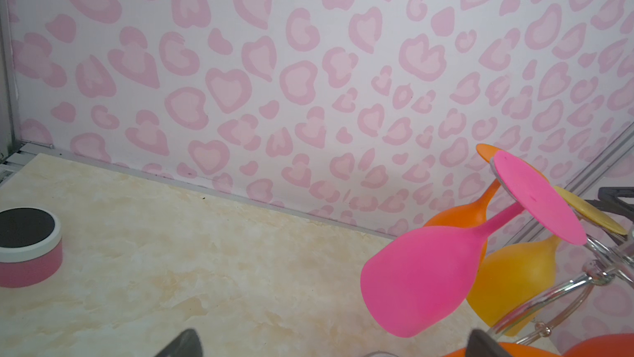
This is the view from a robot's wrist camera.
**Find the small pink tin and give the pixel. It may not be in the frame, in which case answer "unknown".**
(18, 252)

